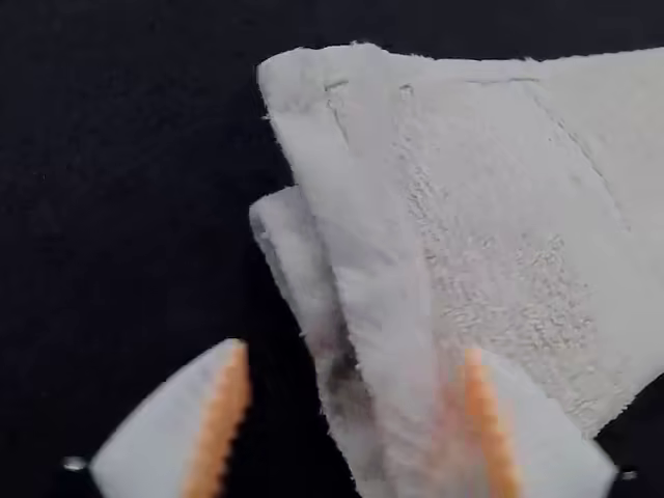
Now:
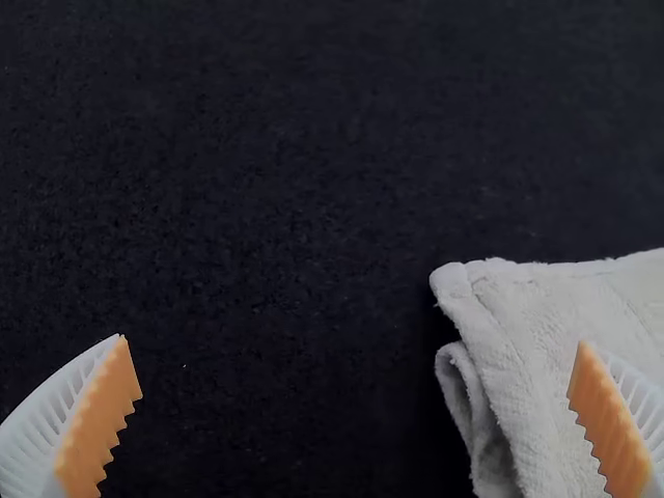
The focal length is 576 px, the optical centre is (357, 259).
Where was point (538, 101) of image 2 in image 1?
out of view
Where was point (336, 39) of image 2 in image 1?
out of view
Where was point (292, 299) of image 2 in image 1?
[71, 181]
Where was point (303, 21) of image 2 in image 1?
out of view
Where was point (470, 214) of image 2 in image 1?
[306, 28]
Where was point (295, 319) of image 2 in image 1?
[74, 204]
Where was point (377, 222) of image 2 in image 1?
[177, 64]
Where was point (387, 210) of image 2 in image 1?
[191, 46]
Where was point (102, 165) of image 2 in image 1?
out of view
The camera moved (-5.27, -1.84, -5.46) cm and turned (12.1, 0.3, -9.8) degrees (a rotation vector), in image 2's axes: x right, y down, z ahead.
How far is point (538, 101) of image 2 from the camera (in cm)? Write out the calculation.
Same point in image 1: out of view, so can't triangulate
Depth by eye: about 27.8 cm
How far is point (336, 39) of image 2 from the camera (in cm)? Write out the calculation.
Same point in image 1: out of view, so can't triangulate
Depth by eye: about 26.2 cm
